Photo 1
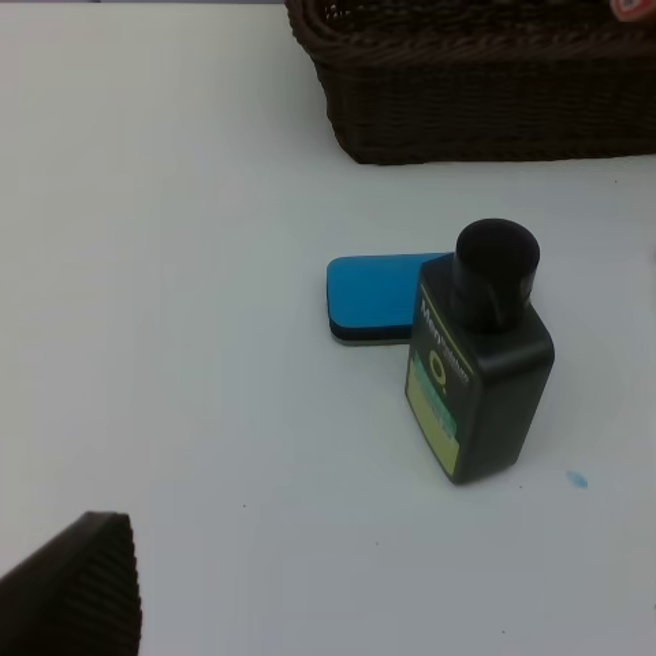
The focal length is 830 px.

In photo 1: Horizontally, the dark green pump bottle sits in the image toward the right.
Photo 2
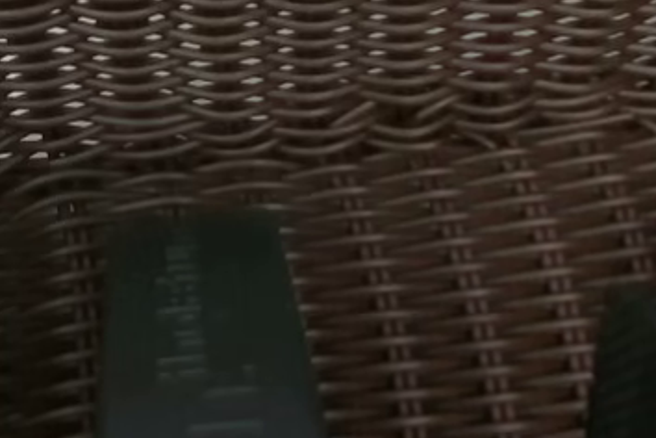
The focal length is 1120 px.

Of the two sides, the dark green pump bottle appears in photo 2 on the left.
